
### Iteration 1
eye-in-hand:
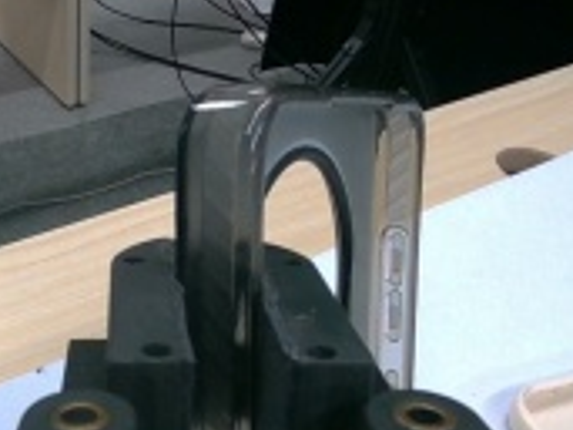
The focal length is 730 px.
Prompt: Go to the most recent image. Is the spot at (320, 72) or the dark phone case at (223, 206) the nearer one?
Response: the dark phone case at (223, 206)


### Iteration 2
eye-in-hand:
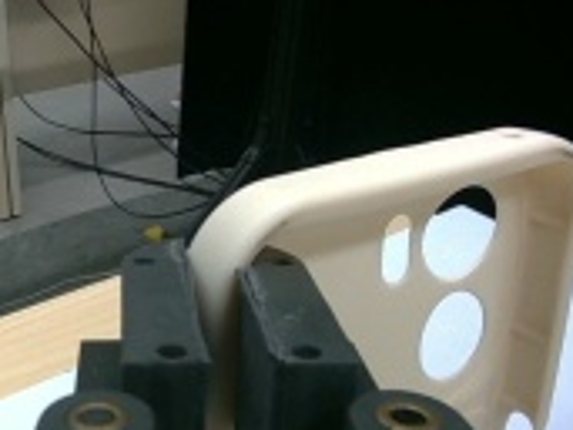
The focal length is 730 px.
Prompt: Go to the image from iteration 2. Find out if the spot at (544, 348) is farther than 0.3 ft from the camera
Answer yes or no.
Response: yes

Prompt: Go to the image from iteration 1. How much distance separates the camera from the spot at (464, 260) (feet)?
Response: 1.2 ft

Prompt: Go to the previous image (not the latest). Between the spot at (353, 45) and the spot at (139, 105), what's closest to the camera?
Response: the spot at (353, 45)

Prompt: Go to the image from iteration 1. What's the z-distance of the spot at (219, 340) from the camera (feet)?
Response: 0.3 ft

